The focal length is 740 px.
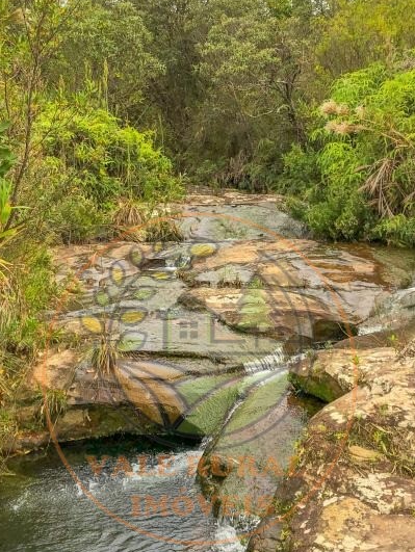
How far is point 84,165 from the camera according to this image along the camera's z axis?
11196mm

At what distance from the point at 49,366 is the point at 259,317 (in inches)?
83.9

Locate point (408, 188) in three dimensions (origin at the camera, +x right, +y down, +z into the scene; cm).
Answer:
(247, -105, 942)

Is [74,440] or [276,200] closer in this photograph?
[74,440]

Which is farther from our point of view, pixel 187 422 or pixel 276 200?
pixel 276 200

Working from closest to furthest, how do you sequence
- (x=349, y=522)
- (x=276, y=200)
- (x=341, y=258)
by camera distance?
(x=349, y=522), (x=341, y=258), (x=276, y=200)

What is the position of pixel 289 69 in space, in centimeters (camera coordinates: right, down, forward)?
(148, -371, 1412)

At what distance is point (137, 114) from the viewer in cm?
1838

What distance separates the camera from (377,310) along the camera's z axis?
7.28 m

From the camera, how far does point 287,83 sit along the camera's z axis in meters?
14.1

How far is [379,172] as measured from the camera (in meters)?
9.54

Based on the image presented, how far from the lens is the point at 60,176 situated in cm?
794

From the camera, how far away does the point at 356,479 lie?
13.6 ft

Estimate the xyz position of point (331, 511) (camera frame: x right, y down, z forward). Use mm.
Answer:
(685, 1298, 3986)

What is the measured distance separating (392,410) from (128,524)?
1.81 metres

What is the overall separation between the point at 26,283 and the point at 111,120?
6.68 metres

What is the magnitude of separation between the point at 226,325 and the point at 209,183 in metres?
10.2

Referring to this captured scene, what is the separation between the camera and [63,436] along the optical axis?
566 cm

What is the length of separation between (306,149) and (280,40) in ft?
8.47

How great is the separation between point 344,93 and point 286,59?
349 centimetres

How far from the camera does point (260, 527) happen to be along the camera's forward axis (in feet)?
14.0

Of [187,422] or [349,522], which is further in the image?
[187,422]

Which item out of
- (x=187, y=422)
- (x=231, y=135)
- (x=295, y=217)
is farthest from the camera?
(x=231, y=135)
